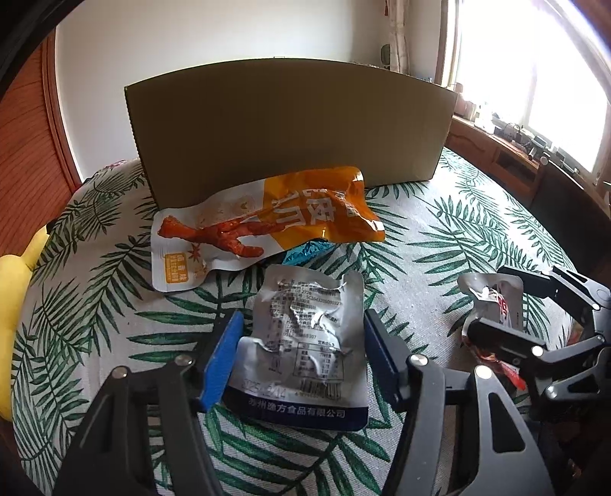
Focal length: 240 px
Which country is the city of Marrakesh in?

Marrakesh is in Morocco.

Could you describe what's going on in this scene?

A black gripper has its jaws on either side of a shiny packet on a round table with a patterned cloth. Other snack-like packets lie nearby, with a brown cardboard box standing behind them. There is a bright window in the background and a second black gripper on the right.

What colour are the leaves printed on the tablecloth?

The printed leaves are green.

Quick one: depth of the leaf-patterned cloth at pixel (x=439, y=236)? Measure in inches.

7 in

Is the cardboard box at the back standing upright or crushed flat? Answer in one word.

Upright

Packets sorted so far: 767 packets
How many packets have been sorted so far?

So far, 767 packets have been sorted.

